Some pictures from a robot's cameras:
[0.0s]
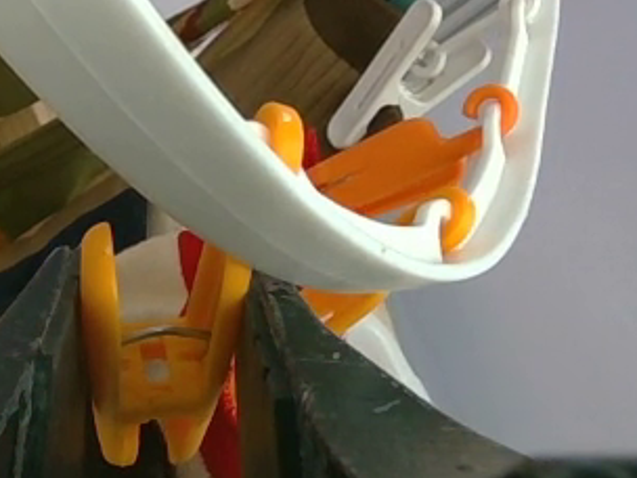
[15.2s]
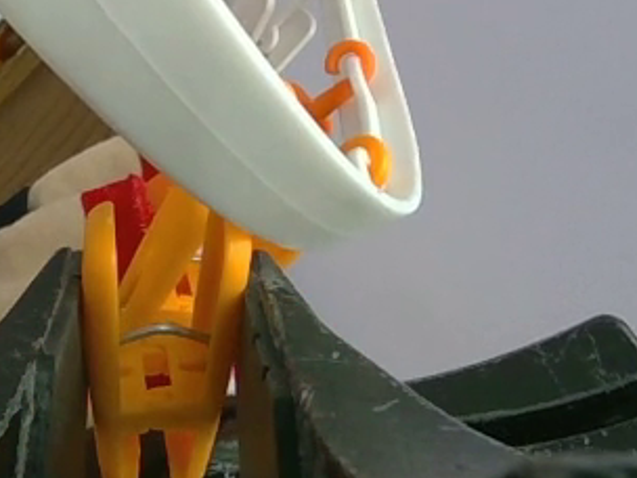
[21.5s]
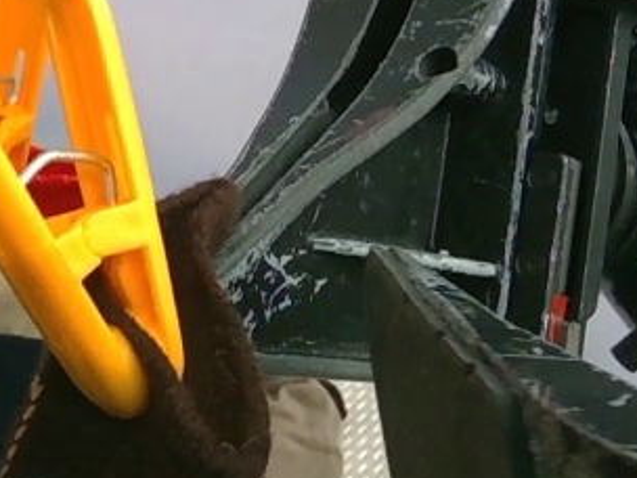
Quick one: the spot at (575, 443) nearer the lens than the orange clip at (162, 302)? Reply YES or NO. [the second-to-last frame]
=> NO
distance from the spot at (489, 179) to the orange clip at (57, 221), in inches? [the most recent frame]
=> 4.4 inches
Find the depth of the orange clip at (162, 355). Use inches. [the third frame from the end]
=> 5.2 inches
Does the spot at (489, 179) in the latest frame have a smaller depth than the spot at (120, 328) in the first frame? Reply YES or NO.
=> NO
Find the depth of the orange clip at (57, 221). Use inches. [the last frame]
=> 4.3 inches
